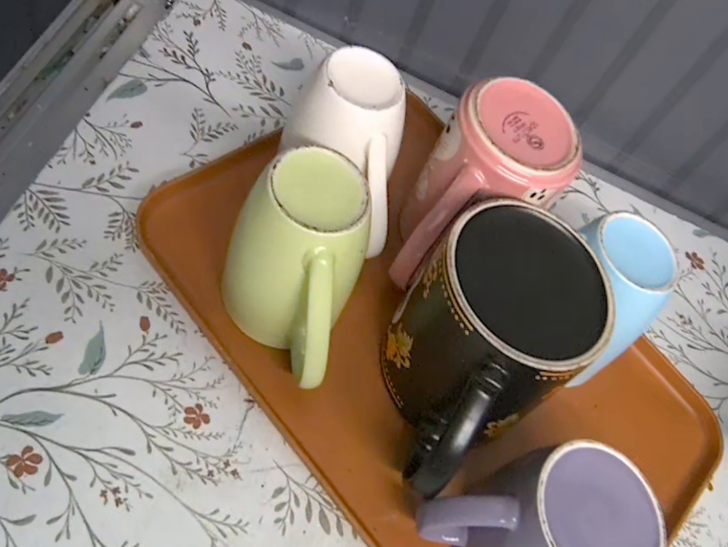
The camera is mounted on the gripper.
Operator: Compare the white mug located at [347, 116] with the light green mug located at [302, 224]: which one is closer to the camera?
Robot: the light green mug
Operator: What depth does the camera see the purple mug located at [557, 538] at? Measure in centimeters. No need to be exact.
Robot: 33cm
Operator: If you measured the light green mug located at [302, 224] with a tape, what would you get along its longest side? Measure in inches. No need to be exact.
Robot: 5in
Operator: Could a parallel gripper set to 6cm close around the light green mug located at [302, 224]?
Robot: no
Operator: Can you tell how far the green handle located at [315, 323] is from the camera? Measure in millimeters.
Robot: 349mm
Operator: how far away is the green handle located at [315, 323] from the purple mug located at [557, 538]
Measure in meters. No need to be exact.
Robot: 0.16m
